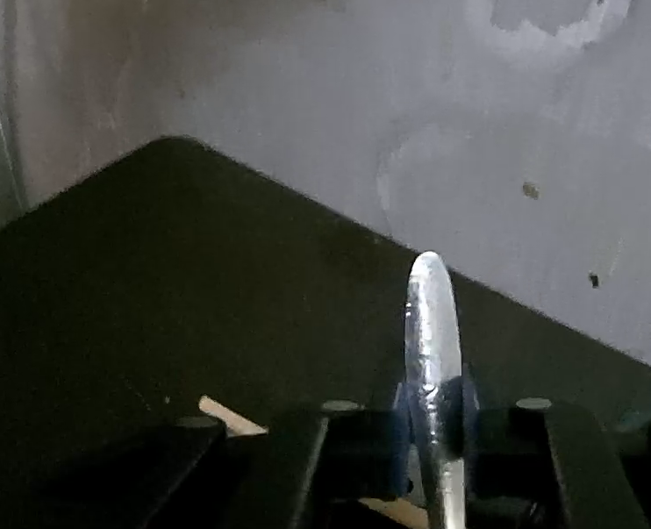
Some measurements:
Which is the more faraway one, point [428, 45] or point [391, 218]?
=> point [391, 218]
Which is the more faraway one, point [572, 345] or point [29, 119]?
=> point [29, 119]
Which is the more faraway one, the dark mat located at [92, 296] or point [570, 470]?
=> the dark mat located at [92, 296]
Along the viewing direction, how far away is point [351, 357]?
=> ~0.225 metres
